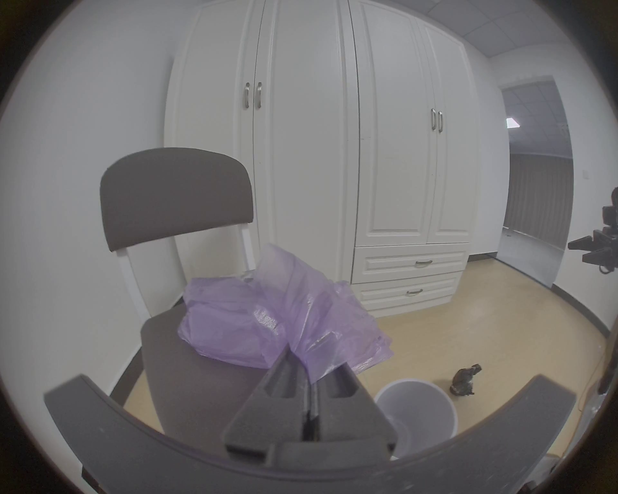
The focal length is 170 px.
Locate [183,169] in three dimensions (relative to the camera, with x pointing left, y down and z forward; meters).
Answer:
(0.289, -0.182, 0.307)

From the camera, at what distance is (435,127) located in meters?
0.537

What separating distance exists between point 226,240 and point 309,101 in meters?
0.633

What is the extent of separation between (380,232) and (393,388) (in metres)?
0.579

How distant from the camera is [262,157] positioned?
0.553m

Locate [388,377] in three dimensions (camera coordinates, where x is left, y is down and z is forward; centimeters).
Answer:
(-32.6, 52.9, 53.2)

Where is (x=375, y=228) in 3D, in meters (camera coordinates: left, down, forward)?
(-0.284, -0.086, 0.685)

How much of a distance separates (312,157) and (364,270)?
0.537 meters

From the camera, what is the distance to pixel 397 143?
566mm

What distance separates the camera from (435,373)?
496 mm

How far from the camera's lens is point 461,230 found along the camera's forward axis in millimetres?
731

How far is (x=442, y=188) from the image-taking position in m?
0.645

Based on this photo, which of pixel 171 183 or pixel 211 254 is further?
pixel 211 254

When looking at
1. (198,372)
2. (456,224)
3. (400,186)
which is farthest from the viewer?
(456,224)

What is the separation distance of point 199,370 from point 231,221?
0.356 m

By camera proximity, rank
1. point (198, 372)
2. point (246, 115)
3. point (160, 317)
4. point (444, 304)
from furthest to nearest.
1. point (444, 304)
2. point (246, 115)
3. point (160, 317)
4. point (198, 372)

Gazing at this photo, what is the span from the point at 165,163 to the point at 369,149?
65.9 cm

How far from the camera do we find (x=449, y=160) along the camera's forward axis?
59.9 cm

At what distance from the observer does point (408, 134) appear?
21.78 inches

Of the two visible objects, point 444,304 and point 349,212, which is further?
point 444,304

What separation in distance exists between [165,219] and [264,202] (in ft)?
1.208

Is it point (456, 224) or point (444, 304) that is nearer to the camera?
point (456, 224)

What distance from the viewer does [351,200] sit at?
2.088 ft
